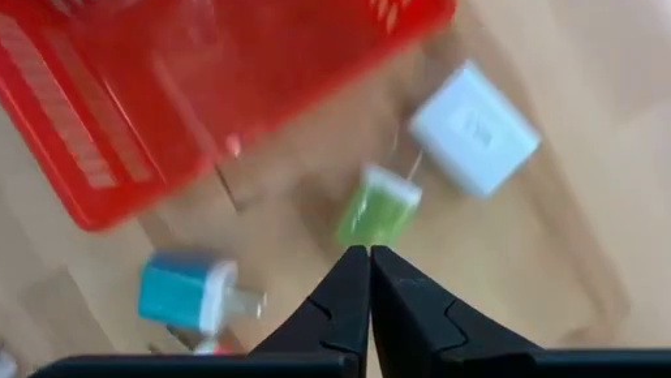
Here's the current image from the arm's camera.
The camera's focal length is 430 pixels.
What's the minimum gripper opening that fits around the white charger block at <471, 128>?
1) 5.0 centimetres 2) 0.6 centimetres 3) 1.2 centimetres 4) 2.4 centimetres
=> 1)
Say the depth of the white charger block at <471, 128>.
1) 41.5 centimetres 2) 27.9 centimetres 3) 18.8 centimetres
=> 3)
